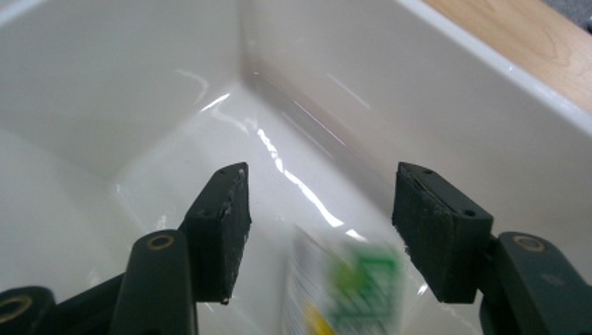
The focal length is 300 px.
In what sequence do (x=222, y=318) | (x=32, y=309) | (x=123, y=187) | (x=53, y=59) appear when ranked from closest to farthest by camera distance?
1. (x=32, y=309)
2. (x=53, y=59)
3. (x=222, y=318)
4. (x=123, y=187)

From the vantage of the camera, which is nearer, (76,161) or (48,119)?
(48,119)

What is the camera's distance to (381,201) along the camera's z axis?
0.224m

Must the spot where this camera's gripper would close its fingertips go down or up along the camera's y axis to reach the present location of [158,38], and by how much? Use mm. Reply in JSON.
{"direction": "up", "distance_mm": 85}

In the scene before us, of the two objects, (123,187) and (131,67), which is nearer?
(131,67)

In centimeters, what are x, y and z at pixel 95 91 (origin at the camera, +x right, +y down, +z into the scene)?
(-11.5, -4.4, 17.4)

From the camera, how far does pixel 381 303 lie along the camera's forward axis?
195 millimetres

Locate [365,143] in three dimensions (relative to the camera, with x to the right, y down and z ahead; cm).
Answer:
(5.1, -1.8, 22.5)

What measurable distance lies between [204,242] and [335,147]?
177mm

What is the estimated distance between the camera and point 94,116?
18.3cm

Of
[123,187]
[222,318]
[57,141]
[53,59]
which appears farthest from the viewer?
[123,187]

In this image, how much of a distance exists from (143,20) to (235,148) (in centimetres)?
10.3

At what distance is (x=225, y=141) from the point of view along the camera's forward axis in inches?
9.38

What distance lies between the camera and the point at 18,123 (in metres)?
0.154

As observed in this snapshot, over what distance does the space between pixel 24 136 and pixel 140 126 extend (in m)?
0.065

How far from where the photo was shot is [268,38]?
0.230 meters

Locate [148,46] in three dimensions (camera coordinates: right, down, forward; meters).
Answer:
(-0.088, -0.073, 0.182)

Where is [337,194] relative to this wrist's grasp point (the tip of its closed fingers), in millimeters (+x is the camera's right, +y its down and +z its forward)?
(22, 14, 113)

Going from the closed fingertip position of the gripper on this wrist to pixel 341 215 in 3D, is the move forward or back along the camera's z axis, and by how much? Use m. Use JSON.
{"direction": "forward", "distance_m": 0.108}

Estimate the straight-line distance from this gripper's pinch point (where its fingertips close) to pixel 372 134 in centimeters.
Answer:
11.4

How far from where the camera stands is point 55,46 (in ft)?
0.477

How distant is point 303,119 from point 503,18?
0.217 m

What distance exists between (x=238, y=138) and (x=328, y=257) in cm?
11.3

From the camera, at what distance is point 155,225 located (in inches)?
8.53

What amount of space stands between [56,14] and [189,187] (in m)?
0.126

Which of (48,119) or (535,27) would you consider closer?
(48,119)

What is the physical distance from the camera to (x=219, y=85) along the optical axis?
9.70 inches
